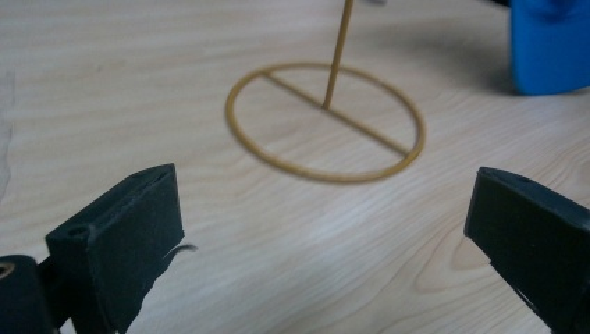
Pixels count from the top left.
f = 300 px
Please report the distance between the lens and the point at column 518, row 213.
0.075 m

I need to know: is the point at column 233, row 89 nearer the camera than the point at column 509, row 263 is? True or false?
false

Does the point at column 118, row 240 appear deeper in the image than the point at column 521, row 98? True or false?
false

